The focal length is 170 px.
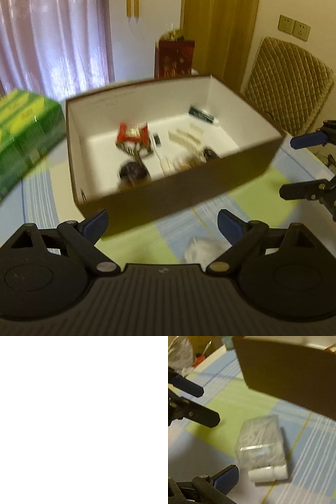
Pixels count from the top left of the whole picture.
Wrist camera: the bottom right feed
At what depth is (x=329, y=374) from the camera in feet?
0.614

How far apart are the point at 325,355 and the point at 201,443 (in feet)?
0.773

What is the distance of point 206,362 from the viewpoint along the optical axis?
20.10 inches

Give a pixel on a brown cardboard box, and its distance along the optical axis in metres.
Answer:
[335, 382], 0.188 metres

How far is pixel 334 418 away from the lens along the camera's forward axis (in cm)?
23.4

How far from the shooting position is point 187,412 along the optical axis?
15.2cm

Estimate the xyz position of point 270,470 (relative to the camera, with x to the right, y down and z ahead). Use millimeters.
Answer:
(21, 59, 191)

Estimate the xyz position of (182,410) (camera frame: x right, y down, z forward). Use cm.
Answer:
(-6.4, -0.9, 14.3)

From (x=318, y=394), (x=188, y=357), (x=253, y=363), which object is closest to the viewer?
(x=318, y=394)

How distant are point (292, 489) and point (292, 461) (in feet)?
0.130

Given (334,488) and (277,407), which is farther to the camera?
(277,407)

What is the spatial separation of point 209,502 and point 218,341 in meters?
1.248

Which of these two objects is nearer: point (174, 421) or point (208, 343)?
point (174, 421)

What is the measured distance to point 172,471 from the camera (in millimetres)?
262

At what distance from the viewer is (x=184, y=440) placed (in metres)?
0.304

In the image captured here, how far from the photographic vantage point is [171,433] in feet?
1.082

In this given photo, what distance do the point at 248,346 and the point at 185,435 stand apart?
0.657ft

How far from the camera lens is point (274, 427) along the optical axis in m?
0.215
